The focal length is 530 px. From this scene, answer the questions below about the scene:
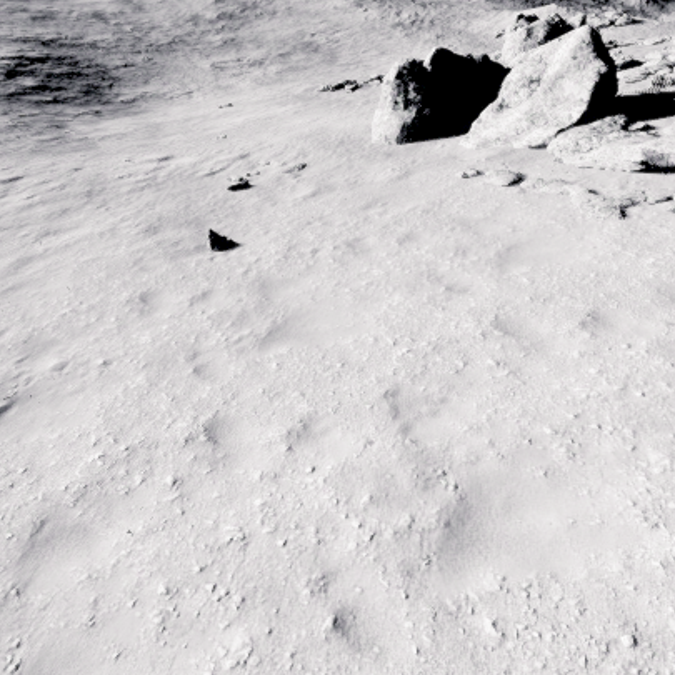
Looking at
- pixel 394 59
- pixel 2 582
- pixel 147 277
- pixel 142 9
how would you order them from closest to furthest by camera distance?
pixel 2 582, pixel 147 277, pixel 394 59, pixel 142 9

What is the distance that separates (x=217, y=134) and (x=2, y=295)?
1679 centimetres

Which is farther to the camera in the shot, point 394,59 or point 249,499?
point 394,59

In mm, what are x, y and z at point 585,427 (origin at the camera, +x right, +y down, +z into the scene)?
(2535, 954, 5992)

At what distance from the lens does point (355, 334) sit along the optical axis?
797 centimetres

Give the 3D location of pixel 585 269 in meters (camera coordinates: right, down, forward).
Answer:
(3.73, -1.03, 8.92)

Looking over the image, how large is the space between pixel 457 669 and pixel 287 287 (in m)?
6.71

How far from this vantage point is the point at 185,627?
4.26m

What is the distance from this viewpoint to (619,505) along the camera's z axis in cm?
511

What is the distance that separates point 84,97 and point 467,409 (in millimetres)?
35781

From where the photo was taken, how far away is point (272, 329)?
327 inches

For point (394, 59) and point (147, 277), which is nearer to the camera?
point (147, 277)

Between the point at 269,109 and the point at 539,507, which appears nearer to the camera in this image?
the point at 539,507

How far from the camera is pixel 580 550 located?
15.6ft

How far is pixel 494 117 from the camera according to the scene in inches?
647

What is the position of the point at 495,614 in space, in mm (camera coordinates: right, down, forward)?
(1203, 2167, 4322)

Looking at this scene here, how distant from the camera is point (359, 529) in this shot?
5.04m

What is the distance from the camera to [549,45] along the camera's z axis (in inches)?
677

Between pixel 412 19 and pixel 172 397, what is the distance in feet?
244

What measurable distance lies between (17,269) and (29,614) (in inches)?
340

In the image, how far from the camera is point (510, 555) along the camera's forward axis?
4.75 metres

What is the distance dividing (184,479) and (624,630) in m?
4.08

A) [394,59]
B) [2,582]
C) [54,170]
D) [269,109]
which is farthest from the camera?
[394,59]
